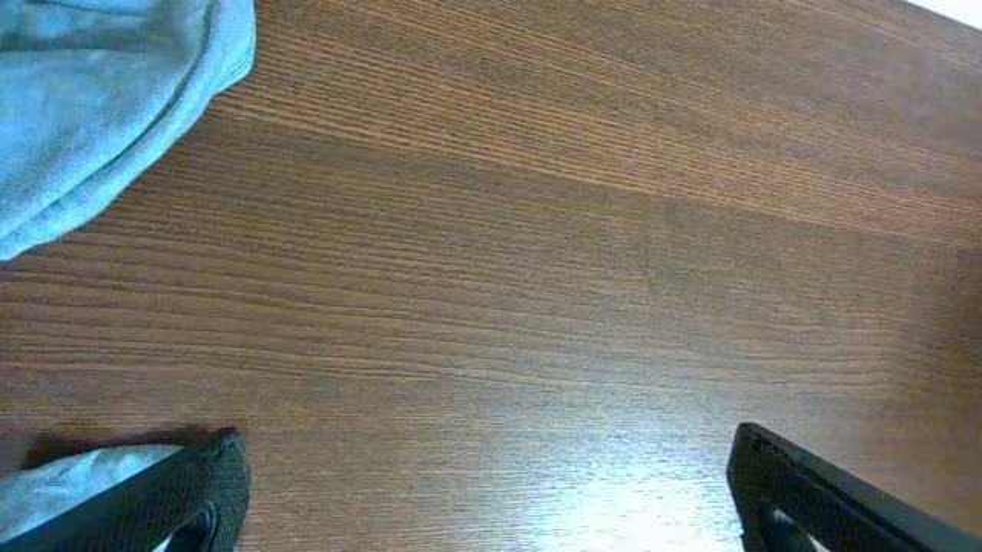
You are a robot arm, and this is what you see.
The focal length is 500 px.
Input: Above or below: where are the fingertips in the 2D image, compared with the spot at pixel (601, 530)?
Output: above
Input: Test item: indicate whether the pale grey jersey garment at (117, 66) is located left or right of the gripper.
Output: left
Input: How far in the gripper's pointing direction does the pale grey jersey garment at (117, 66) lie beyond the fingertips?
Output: 4.5 inches
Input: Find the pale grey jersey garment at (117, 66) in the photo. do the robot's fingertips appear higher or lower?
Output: lower
